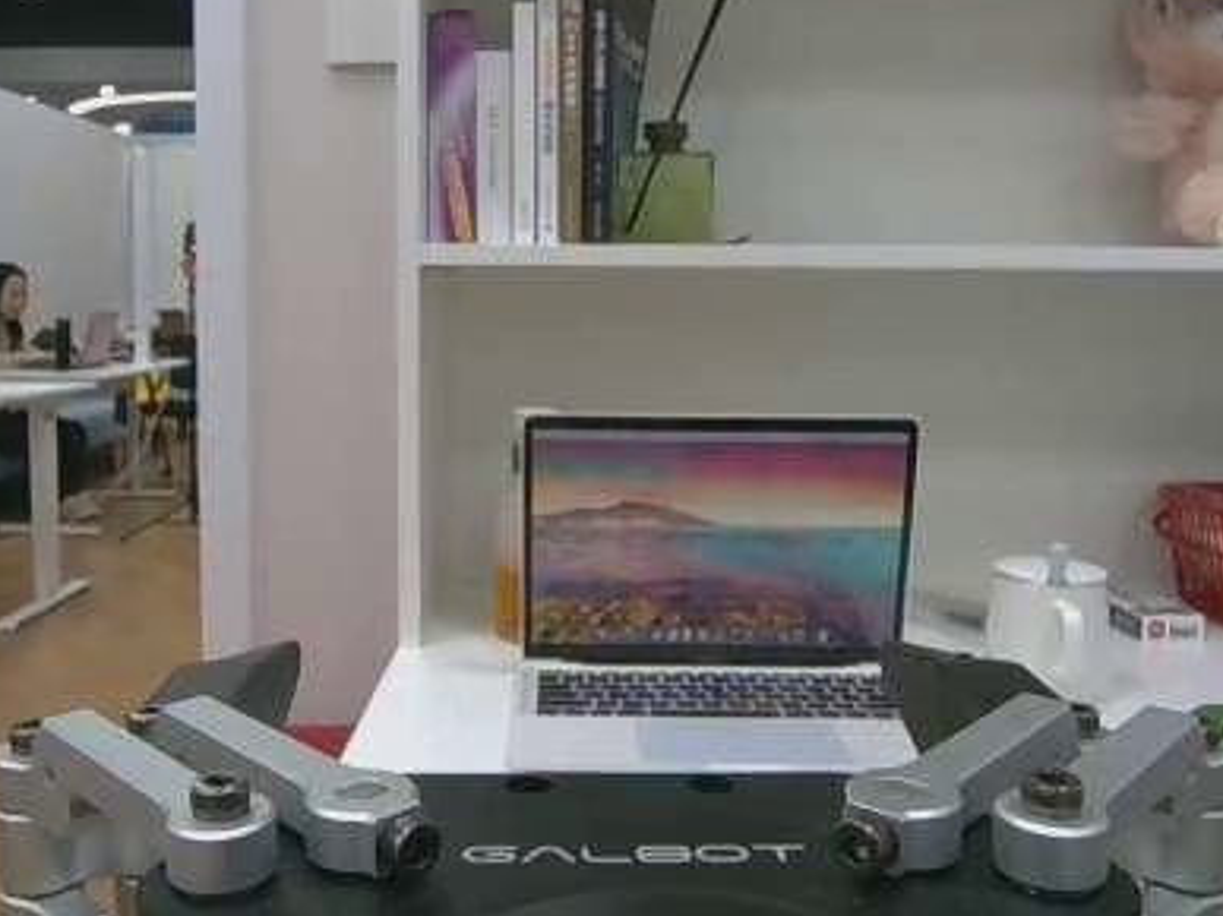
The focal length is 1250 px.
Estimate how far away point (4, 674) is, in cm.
332.9
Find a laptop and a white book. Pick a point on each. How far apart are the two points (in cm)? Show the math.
Laptop: pixel (709, 560), depth ~ 96.6 cm
White book: pixel (494, 64), depth ~ 108.3 cm
Gap in the image plane ~ 44.8 cm
Depth gap = 108.3 - 96.6 = 11.7 cm
Total distance = sqrt(gap in the image plane**2 + depth gap**2) = sqrt(44.8**2 + 11.7**2) = 46.3 cm
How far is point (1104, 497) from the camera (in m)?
1.271
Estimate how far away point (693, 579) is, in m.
0.970
